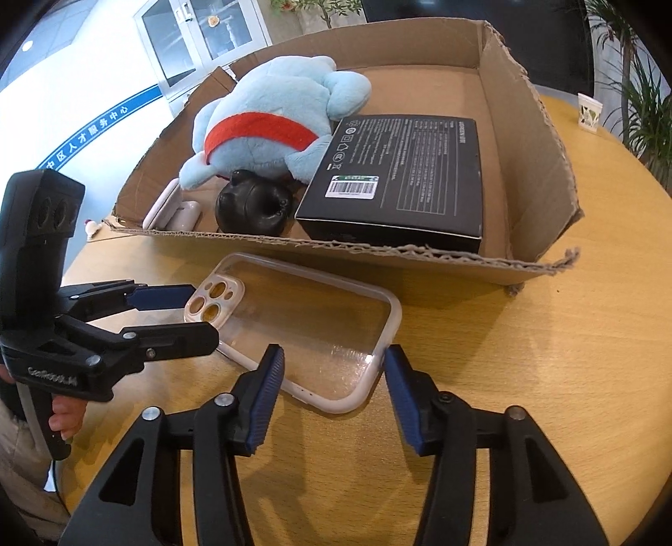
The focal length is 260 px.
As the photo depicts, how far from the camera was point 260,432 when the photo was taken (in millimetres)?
70

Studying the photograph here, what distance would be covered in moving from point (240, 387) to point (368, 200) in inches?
4.31

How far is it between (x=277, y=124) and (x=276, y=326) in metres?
0.149

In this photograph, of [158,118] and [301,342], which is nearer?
[301,342]

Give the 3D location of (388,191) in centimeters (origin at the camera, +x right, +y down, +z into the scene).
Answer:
(3.1, -4.6, 13.3)

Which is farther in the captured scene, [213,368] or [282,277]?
[282,277]

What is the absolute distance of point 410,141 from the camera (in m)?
0.143

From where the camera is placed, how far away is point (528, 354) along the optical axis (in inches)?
4.38

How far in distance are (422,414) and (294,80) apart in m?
0.252

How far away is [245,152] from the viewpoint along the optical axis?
7.16 inches

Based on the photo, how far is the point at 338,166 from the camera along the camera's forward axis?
0.154 m

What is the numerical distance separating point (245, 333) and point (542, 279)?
211mm

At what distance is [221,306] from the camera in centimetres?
16.6

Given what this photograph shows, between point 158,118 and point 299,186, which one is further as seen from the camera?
point 158,118

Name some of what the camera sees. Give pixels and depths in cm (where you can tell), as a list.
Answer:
- round wooden table (546, 336): 11.4 cm
- white glass-door cabinet (205, 38)

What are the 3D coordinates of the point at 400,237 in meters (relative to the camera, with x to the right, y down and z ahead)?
(0.035, -0.020, 0.128)

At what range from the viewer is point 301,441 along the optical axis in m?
0.114

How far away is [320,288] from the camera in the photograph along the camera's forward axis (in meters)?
0.172
